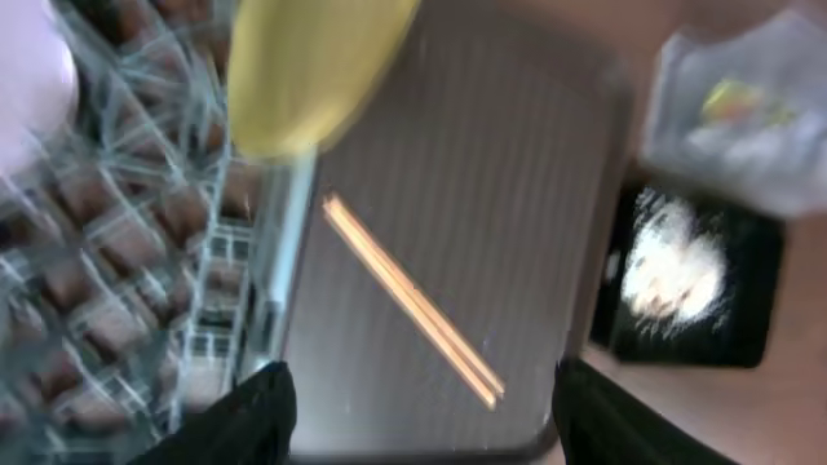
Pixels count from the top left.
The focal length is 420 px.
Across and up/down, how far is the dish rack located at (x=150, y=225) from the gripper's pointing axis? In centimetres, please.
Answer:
Shift 16.6 centimeters left and 3.8 centimeters down.
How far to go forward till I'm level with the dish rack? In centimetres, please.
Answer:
That'd be 16.5 centimeters.
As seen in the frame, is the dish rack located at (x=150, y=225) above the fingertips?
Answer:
Yes.
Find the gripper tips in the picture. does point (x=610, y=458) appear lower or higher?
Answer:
Point (x=610, y=458) is lower in the picture.
